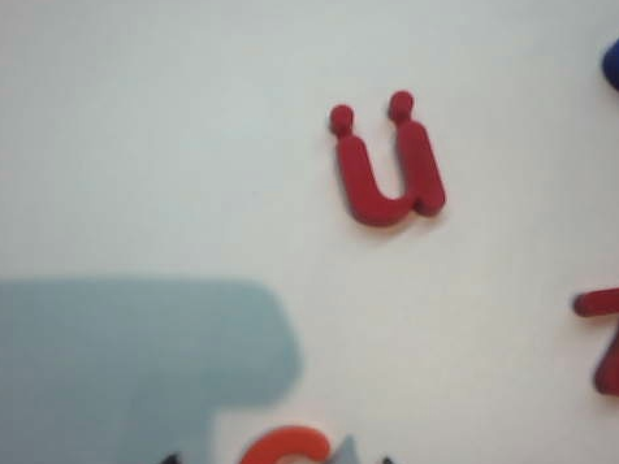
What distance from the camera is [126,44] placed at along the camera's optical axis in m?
0.143

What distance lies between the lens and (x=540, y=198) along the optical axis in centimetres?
13.3

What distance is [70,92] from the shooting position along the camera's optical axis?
14.0cm

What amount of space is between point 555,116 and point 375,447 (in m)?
0.086

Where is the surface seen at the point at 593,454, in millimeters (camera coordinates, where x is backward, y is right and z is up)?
(-121, 60, -47)

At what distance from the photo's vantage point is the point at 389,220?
0.424 feet

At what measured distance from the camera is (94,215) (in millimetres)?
134

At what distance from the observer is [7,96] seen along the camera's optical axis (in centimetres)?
14.0

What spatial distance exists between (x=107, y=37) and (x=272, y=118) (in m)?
0.044

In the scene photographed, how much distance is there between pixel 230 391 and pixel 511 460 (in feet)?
0.200

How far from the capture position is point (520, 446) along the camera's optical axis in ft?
0.401

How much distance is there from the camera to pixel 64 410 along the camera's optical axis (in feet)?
0.413

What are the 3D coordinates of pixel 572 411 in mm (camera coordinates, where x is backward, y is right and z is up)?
(-123, 56, -38)

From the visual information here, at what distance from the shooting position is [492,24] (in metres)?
0.142

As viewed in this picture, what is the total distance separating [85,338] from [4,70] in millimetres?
66

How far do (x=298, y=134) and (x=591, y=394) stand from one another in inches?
3.40

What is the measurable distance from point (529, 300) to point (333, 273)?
4.4 centimetres

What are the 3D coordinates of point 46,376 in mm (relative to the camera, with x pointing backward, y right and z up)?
(-127, -55, -31)
